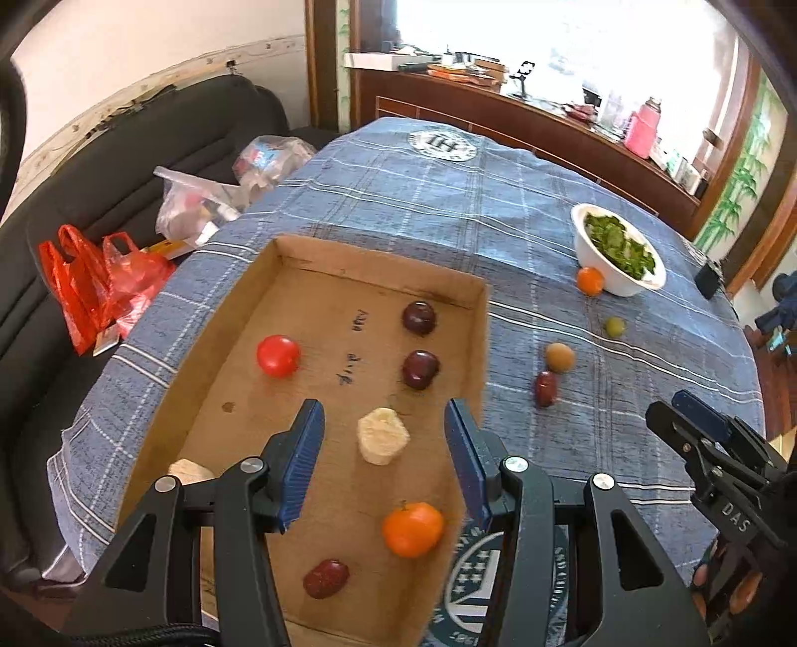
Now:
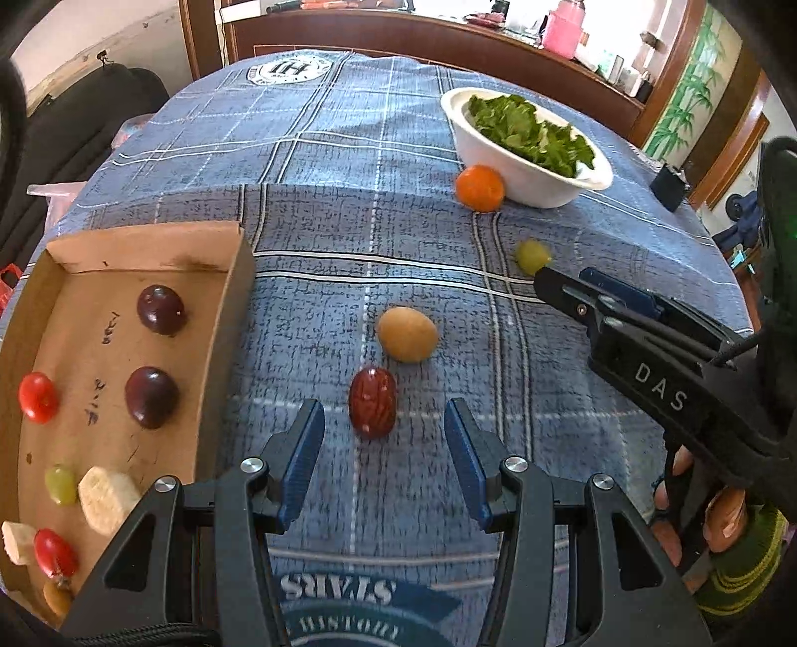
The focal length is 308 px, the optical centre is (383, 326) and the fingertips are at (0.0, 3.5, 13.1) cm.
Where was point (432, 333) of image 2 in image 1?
[573, 360]
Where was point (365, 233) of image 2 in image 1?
[530, 299]
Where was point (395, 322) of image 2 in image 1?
[556, 352]
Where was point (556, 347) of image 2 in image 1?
[623, 378]
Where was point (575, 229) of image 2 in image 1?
[638, 311]
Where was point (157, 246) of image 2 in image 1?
[407, 274]
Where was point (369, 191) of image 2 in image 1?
[533, 273]
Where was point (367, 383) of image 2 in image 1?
[545, 380]
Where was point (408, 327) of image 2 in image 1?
[562, 355]
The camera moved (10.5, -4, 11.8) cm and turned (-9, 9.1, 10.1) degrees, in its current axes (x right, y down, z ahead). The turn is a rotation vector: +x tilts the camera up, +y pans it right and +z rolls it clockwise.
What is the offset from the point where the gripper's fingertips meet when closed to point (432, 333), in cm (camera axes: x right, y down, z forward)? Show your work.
Same point in image 1: (573, 360)
Lens distortion: too large to triangulate
Estimated depth ≈ 13.8 cm
Right of the camera = (x - centre x) * depth / focal length = (432 - 383) * 13.8 / 308 = 2.2 cm
Down from the camera = (y - centre y) * depth / focal length = (333 - 326) * 13.8 / 308 = 0.3 cm
Offset = (right, down, depth) - fingertips = (2.2, 0.3, 13.8) - (0.0, 3.5, 13.1) = (2.2, -3.2, 0.7) cm
Would the fingertips close on that exact spot? no
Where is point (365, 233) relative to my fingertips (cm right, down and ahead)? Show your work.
Same point in image 1: (530, 299)
Lens distortion: too large to triangulate
Estimated depth ≈ 18.2 cm
Right of the camera ≈ -1.1 cm
Down from the camera ≈ -5.7 cm
Offset = (right, down, depth) - fingertips = (-1.1, -5.7, 18.2) - (0.0, 3.5, 13.1) = (-1.1, -9.2, 5.1) cm
Would the fingertips close on that exact spot? no
